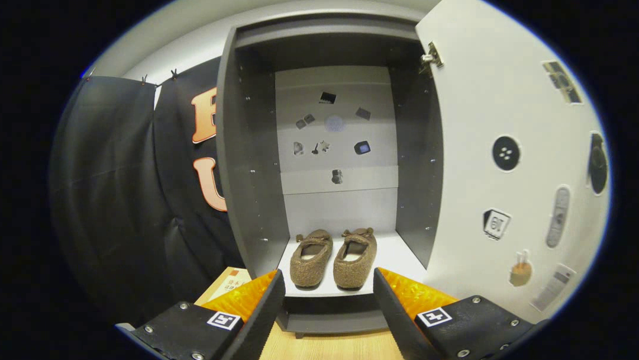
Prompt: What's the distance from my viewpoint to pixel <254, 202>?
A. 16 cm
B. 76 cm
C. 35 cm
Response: C.

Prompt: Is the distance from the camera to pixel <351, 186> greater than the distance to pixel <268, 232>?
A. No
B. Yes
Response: B.

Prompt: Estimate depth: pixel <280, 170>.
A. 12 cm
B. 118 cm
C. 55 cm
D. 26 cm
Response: C.

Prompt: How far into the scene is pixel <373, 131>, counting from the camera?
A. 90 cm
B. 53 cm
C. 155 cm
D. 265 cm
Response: B.

